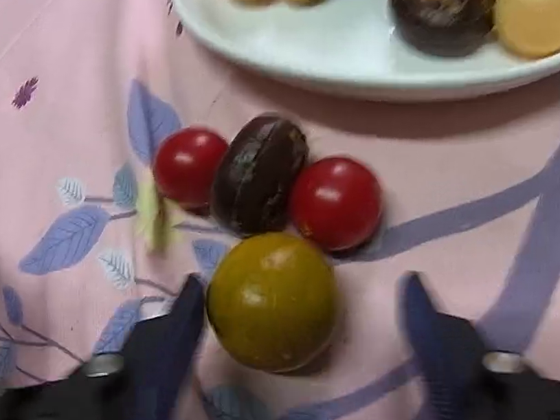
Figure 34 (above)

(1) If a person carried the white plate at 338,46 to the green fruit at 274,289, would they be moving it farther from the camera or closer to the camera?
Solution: closer
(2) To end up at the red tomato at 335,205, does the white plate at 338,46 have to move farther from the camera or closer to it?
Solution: closer
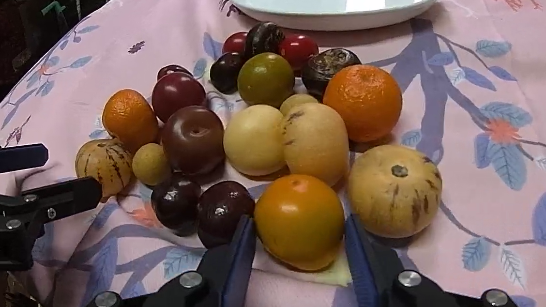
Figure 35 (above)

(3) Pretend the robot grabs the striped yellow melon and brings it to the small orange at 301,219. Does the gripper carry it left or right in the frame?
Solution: left
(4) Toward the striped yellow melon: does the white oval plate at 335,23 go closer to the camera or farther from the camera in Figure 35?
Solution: closer
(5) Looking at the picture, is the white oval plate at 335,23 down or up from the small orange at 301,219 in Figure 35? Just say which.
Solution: up
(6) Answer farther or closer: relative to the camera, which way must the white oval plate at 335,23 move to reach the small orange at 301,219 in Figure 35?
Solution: closer
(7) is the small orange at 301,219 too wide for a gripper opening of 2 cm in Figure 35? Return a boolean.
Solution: true
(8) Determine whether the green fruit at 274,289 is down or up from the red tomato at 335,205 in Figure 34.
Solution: down
